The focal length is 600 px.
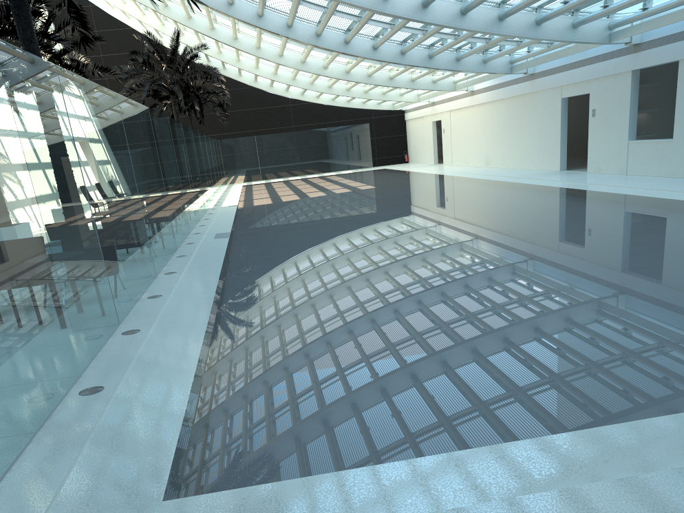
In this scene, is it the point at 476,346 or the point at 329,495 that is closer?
the point at 329,495

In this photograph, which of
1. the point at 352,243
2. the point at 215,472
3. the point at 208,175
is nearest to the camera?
the point at 215,472

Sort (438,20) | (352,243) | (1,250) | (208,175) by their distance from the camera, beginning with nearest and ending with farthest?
(1,250), (352,243), (438,20), (208,175)

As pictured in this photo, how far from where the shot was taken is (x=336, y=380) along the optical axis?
177 inches

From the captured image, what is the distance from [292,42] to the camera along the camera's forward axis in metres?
24.0

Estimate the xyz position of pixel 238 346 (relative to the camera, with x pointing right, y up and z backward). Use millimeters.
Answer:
(-980, -839, -5624)

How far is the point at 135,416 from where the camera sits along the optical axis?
4.16 m

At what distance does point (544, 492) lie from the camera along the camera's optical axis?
2670 mm

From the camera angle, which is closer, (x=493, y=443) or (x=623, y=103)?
(x=493, y=443)

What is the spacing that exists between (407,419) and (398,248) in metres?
6.31

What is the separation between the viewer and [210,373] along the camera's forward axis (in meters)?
4.95

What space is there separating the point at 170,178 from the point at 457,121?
20.6 m

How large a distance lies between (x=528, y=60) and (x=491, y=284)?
52.2 feet

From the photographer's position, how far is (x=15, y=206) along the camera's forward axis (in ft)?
14.8

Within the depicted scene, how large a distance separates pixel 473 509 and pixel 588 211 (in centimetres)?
1005

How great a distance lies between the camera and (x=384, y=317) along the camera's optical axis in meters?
6.04

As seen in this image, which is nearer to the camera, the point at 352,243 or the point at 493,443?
the point at 493,443

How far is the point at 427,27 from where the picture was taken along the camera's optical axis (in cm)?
1860

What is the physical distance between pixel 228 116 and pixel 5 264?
33555 mm

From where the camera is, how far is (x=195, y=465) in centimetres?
339

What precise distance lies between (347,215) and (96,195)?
8.94 m

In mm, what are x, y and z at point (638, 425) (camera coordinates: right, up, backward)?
(1685, -950, -3287)

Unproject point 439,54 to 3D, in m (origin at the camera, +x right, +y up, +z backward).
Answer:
(3.28, 6.65, -21.72)
